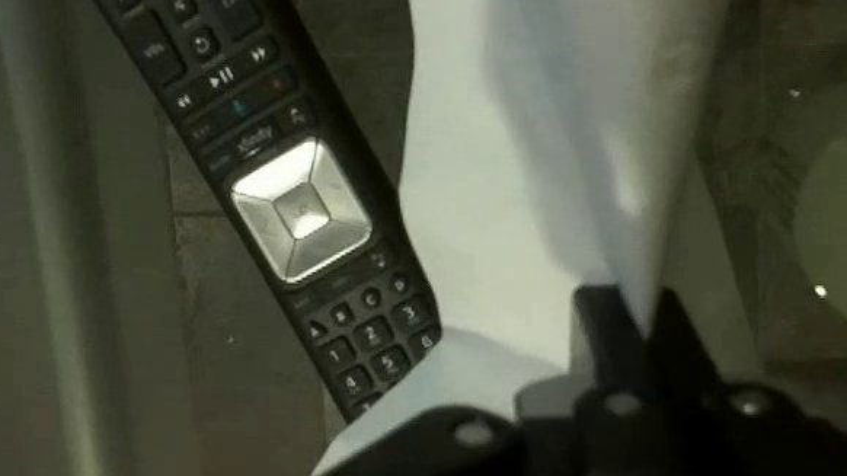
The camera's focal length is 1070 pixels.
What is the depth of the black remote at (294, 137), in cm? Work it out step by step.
True span ≈ 4.5 cm
Opposite edges: (212, 187), (346, 107)
Apparent span = √((346 − 212)² + (187 − 107)²) = 156 px
Distance from the camera = focal length × true span ÷ apparent span = 1070 × 4.5 ÷ 156 = 30.9 cm
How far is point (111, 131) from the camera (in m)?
0.37
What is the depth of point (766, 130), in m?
0.32
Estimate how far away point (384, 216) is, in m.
0.30
